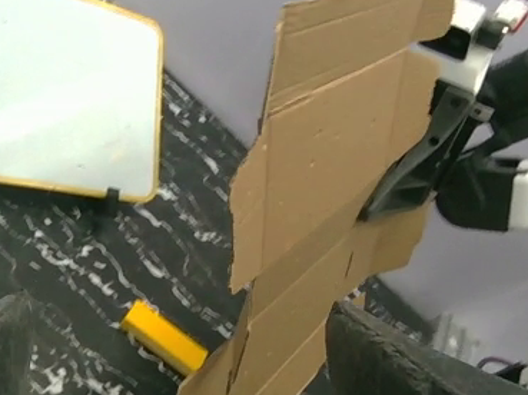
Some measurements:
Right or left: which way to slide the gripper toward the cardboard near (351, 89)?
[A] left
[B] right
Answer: [B] right
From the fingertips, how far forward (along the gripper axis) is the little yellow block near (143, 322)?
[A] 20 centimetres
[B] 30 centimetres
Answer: [A] 20 centimetres
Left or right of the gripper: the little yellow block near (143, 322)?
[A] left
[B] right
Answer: [A] left
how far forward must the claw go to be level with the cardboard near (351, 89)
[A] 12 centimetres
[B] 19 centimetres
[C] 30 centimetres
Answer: [B] 19 centimetres
